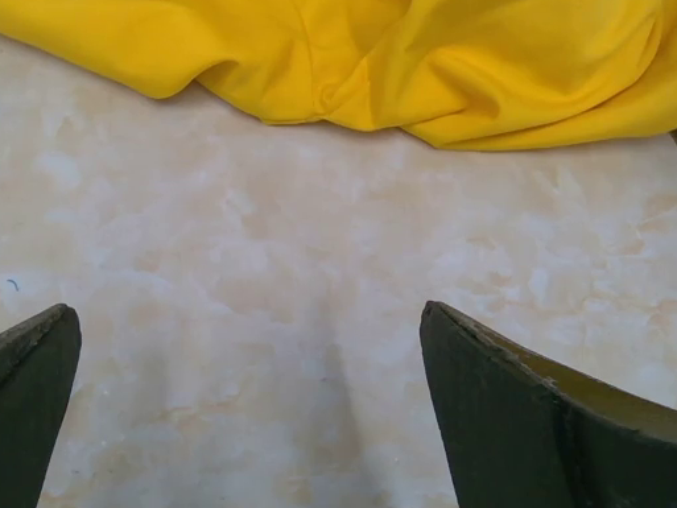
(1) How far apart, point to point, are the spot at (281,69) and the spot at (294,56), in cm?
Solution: 1.0 cm
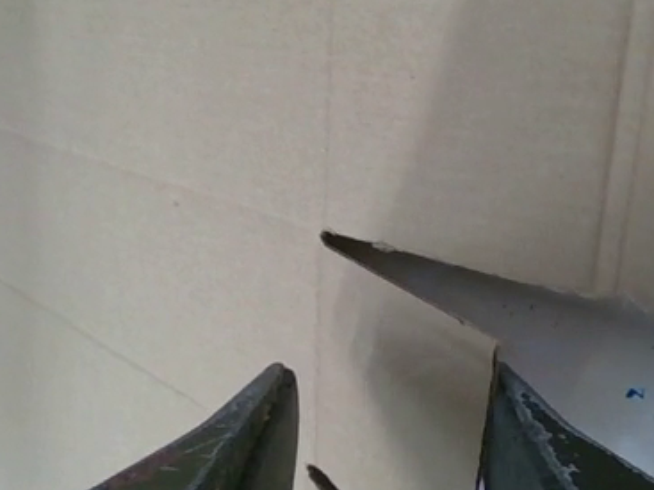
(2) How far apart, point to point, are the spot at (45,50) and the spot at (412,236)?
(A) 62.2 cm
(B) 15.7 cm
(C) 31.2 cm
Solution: B
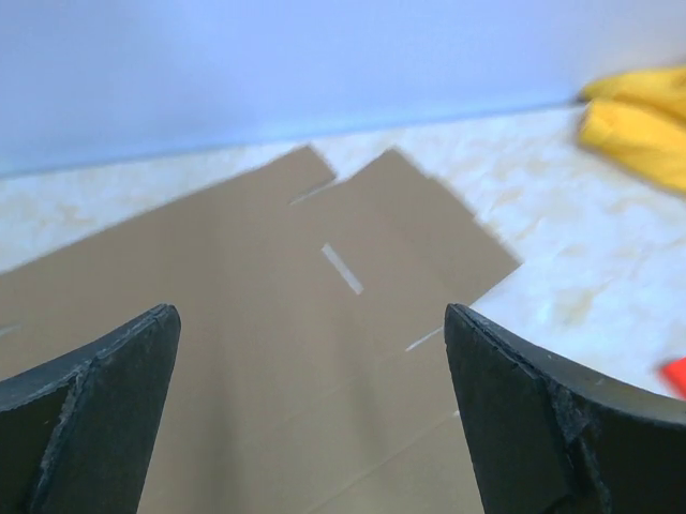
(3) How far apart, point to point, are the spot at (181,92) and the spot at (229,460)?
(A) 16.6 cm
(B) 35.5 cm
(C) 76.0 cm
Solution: B
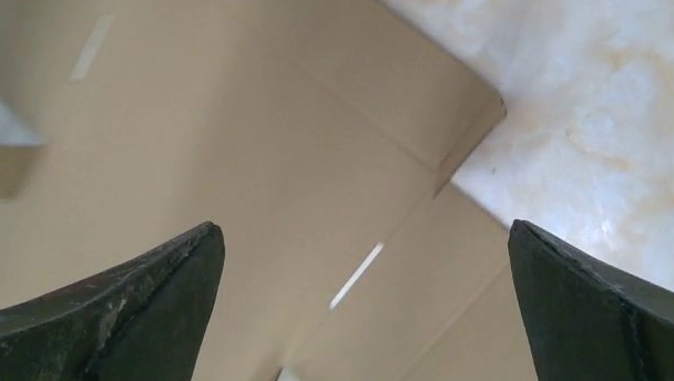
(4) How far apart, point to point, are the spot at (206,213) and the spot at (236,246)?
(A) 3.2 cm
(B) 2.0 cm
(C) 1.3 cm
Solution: A
